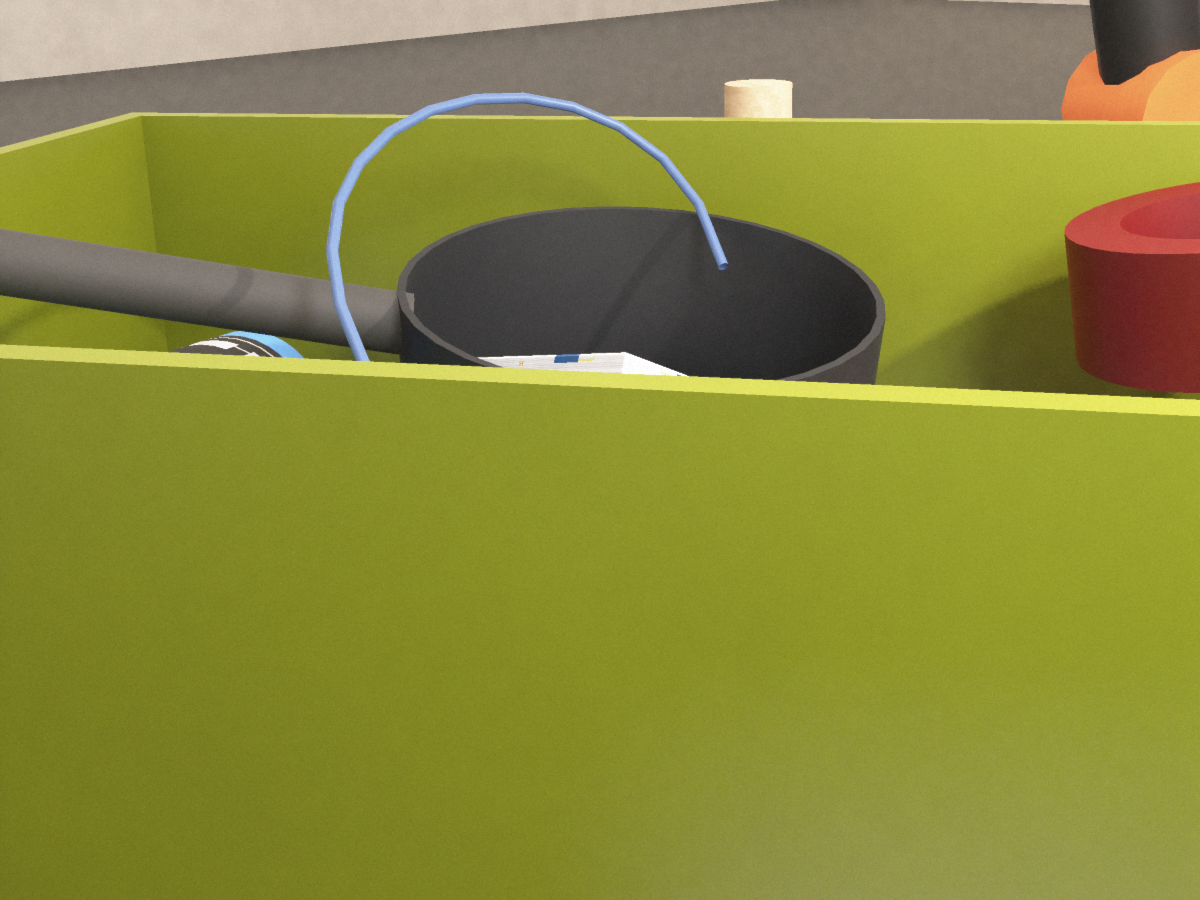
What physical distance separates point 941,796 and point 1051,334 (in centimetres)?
39.0

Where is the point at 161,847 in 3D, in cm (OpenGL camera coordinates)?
(-10.7, -9.7, -40.3)

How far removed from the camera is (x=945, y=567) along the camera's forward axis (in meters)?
0.331

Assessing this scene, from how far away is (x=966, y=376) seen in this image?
0.713 meters

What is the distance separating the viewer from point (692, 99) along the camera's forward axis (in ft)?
8.301

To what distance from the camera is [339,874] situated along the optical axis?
39.3 centimetres

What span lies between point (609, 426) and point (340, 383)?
59mm

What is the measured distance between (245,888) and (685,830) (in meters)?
0.113

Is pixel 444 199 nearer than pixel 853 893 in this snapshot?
No

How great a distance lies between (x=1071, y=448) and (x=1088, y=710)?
0.056 meters

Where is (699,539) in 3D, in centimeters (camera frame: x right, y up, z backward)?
(2.1, -1.9, -34.2)

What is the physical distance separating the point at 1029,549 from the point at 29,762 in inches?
9.63

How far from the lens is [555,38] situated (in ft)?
11.769

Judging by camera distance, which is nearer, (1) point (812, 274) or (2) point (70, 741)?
(2) point (70, 741)

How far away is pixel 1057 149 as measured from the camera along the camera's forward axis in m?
0.674

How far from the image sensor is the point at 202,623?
37.9 centimetres

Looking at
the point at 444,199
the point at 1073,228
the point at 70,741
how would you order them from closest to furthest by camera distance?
the point at 70,741, the point at 1073,228, the point at 444,199

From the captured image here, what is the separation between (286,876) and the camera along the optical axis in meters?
0.397

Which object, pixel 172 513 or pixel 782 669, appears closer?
pixel 782 669

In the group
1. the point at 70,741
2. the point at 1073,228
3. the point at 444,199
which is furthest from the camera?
the point at 444,199

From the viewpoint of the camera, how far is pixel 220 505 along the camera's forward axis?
1.206ft

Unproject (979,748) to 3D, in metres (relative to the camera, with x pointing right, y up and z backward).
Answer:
(0.079, -0.062, -0.342)

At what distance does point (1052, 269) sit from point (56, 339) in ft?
1.391
